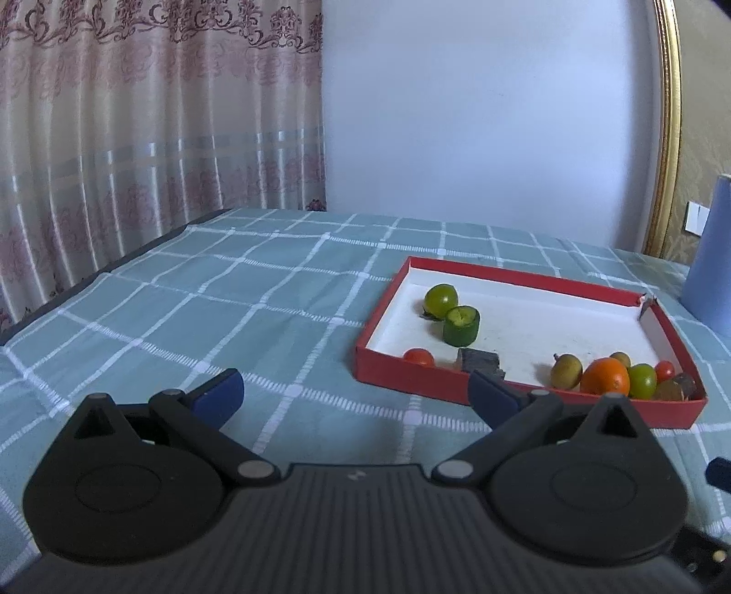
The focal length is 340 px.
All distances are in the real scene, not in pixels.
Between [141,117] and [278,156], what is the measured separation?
22.30 inches

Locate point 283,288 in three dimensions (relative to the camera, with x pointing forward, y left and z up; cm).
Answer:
(38.4, 8.4, 0.1)

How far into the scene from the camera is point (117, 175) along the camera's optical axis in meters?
0.705

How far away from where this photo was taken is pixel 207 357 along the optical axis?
0.272 m

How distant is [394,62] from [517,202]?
635 mm

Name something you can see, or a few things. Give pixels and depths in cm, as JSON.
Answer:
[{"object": "curtain", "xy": [150, 137], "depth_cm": 71.5}]

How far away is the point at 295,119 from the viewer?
1.182 metres

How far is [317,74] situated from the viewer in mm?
1129

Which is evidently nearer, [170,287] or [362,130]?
[170,287]

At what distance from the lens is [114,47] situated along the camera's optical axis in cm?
53.9

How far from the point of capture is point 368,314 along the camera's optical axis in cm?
33.8

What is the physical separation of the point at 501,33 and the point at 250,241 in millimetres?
991

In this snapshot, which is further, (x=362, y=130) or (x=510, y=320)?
(x=362, y=130)

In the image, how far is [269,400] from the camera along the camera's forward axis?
232mm

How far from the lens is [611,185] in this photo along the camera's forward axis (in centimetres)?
79.9

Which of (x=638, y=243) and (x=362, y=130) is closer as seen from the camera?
(x=638, y=243)

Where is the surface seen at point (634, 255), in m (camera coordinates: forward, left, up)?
(0.525, -0.570, 0.069)

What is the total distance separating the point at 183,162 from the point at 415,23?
2.910ft
